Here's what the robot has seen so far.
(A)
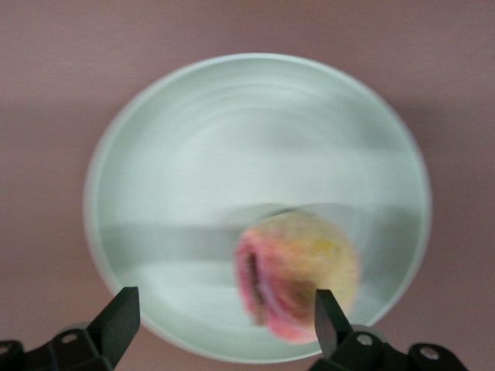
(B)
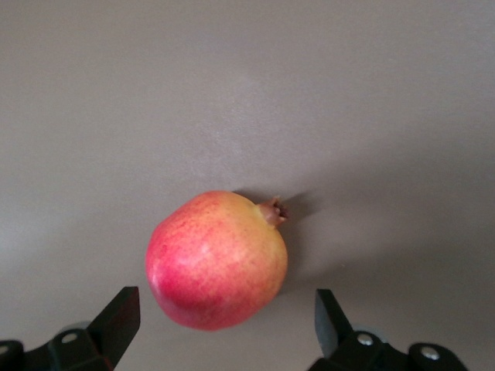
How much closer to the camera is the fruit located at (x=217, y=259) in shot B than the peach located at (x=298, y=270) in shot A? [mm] 46 mm
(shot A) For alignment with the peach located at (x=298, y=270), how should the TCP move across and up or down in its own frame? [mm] 41 mm right / 6 mm up
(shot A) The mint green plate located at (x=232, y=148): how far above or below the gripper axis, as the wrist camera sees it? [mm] 81 mm up
